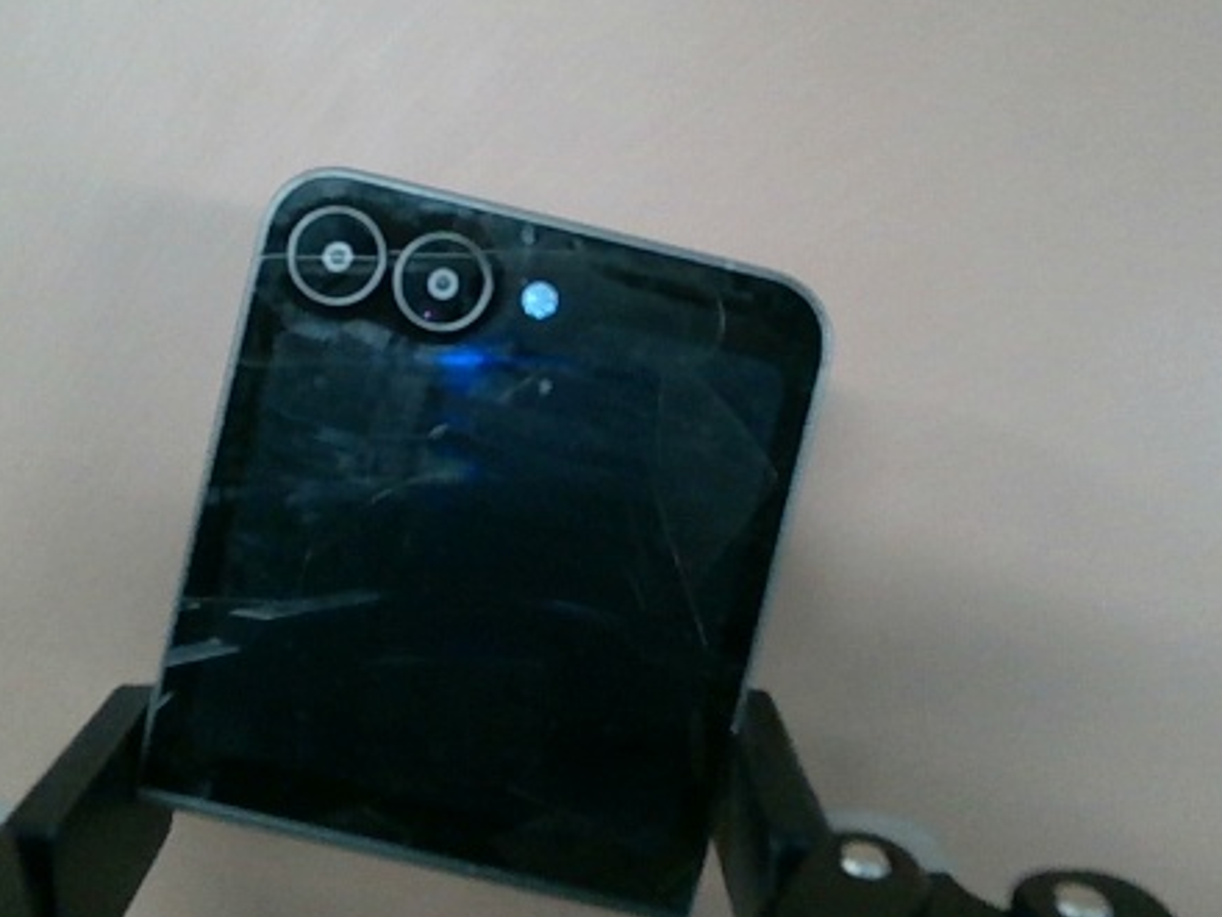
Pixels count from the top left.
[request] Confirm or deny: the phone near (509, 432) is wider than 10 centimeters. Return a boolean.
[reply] false
